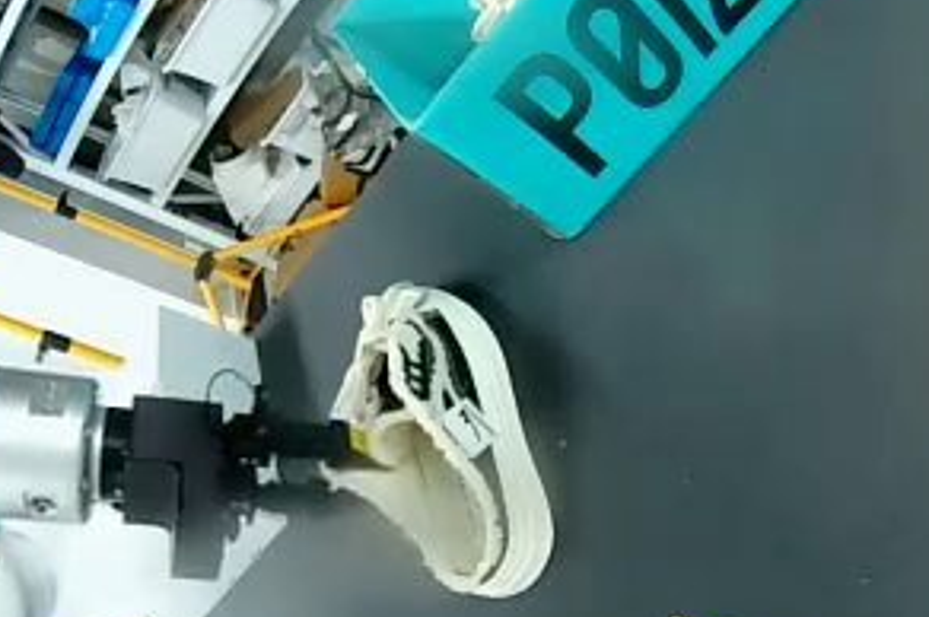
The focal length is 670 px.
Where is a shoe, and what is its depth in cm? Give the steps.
Position in the image: (453, 478)
Edge pixels: (330, 477), (518, 420)
Size in the image = √((518 - 330)² + (477 - 420)²) = 196 px
Real size ≈ 12.8 cm
Depth = focal length × real size / size in the image = 670 × 12.8 / 196 = 43.8 cm
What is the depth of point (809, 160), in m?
0.332
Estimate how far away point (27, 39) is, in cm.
216.4
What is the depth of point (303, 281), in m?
0.781
